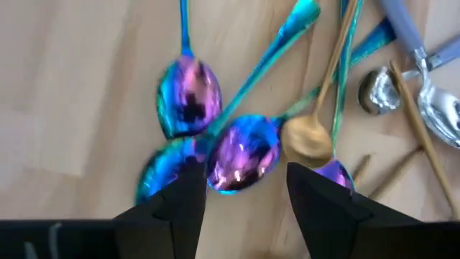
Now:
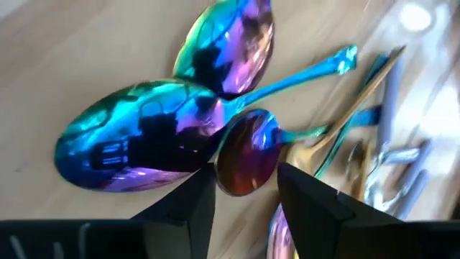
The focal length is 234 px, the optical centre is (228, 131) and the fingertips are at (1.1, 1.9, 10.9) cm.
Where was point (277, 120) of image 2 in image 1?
[262, 114]
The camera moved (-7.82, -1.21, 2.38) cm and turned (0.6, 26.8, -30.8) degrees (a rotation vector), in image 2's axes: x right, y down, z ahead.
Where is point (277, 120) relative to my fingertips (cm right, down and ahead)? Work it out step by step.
Same point in image 1: (262, 114)
Lens distortion: small
With the camera's turn undone = (262, 114) rotated by (-0.6, -26.8, 30.8) degrees = (159, 106)
Shift in x = 159 − 277 = -118 px
Pixels from centre = 159 − 228 = -69 px
Depth = (focal length × move right − pixels from centre × move ahead) ÷ shift = (234 × (-7.82) − (-69) × 2.38) ÷ (-118) = (-1829.88 − (-164.22)) ÷ (-118) = -1665.66 ÷ (-118) = 14.1 cm
Right of the camera = (x − centre x) × depth ÷ focal length = (277 − 228) × 14.1 ÷ 234 = 3.0 cm
Down from the camera = (y − centre y) × depth ÷ focal length = (120 − 131) × 14.1 ÷ 234 = -0.7 cm
Offset = (right, down, depth) − fingertips = (3.0, -0.7, 14.1) − (1.1, 1.9, 10.9) = (1.9, -2.6, 3.2) cm
Between the fingers? no
